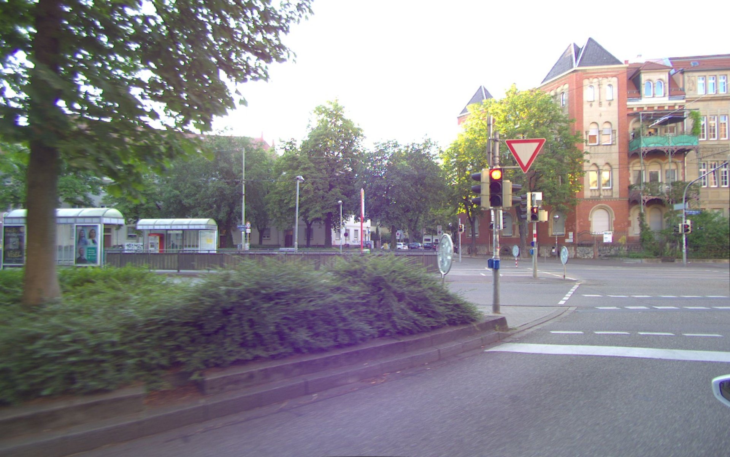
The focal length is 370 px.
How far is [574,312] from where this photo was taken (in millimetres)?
8055

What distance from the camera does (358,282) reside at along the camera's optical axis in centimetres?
565

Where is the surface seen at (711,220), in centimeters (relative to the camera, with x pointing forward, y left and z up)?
(2857, -2627, 78)

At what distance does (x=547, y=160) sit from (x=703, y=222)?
12.0 m

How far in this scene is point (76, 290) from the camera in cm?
591

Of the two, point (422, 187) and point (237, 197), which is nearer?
point (422, 187)

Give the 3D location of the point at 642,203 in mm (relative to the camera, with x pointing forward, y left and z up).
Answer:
(33950, -24933, 2447)

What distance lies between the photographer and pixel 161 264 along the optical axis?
1661 centimetres

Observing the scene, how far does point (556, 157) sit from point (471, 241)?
511 inches

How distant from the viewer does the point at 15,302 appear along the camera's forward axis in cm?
466

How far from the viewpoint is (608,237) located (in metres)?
32.4

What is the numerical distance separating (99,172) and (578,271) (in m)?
18.6

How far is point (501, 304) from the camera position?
29.2ft

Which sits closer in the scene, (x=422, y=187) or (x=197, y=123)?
(x=197, y=123)

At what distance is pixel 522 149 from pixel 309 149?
33.6m

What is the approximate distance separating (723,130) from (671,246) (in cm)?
1381

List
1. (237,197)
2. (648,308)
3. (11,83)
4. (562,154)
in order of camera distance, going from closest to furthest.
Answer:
(11,83) → (648,308) → (562,154) → (237,197)

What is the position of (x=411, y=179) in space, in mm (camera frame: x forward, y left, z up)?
(32850, -3850, 4363)

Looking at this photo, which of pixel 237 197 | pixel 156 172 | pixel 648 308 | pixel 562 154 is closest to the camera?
pixel 156 172

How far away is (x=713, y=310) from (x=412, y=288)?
7.15 m

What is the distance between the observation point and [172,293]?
5.50 m

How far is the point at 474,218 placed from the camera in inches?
1799

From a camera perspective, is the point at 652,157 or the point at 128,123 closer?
the point at 128,123
